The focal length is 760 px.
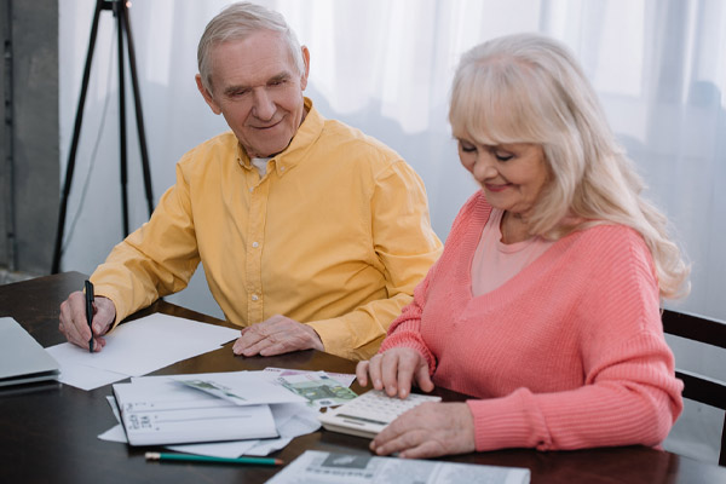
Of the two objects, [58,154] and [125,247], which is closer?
[125,247]

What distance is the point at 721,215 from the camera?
229cm

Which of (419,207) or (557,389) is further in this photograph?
(419,207)

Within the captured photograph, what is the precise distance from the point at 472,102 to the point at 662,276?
431mm

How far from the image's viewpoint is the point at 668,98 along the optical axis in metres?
2.32

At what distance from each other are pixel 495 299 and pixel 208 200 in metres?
0.97

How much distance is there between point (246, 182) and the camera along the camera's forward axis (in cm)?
198

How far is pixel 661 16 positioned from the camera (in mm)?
2281

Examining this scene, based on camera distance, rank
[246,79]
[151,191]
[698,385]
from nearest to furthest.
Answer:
1. [698,385]
2. [246,79]
3. [151,191]

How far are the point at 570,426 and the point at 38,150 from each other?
383 cm

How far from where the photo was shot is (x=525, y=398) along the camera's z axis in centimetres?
111

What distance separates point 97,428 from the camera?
1.18m

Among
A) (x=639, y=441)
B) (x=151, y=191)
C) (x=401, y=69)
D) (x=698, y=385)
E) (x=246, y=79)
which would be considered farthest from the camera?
(x=151, y=191)

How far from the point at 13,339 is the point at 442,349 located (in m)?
0.85

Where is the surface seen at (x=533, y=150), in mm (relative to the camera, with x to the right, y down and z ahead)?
(280, -150, 1248)

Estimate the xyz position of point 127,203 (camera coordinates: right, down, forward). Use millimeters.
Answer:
(-1172, -190, 3779)

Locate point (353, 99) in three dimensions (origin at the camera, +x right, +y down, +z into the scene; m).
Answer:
(-0.04, -0.55, 2.96)

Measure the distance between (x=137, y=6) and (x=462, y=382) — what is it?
2833mm

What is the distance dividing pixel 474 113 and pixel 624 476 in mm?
593

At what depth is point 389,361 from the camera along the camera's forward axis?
4.39 ft

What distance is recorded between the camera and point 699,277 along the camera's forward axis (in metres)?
2.36

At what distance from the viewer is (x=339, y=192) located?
1907 mm

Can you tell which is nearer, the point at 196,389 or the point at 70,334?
the point at 196,389
